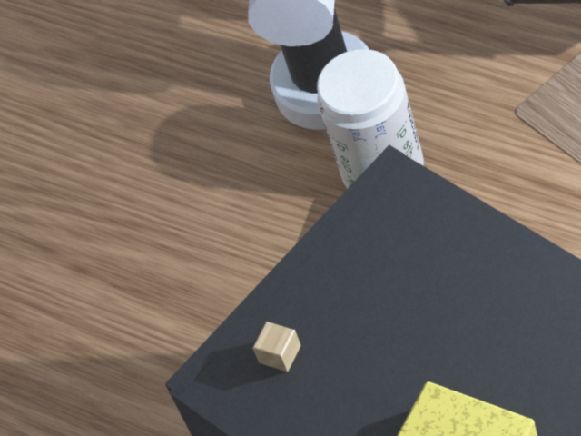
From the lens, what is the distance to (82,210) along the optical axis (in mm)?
2119

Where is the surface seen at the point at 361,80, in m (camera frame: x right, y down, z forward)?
(0.067, -0.130, 1.949)

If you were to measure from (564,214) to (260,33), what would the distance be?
0.343 m

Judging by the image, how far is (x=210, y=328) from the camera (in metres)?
2.007

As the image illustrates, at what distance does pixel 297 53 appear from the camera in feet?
6.710

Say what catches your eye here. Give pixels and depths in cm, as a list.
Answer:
- cube (277,346): 157.5 cm

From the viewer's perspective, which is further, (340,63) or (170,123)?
(170,123)

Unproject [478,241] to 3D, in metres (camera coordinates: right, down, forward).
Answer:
(0.148, 0.018, 1.620)

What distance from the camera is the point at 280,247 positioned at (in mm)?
2043

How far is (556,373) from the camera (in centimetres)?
154.1

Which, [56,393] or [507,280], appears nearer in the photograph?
[507,280]

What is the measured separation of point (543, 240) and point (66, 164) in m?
0.701

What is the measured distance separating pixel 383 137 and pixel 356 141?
2.6cm

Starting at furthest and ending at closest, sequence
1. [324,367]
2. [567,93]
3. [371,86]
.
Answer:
[567,93] → [371,86] → [324,367]

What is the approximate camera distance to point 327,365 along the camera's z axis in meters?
1.585

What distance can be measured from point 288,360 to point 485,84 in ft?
1.997

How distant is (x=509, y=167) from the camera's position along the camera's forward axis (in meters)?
2.040

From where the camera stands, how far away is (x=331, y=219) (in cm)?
166.0
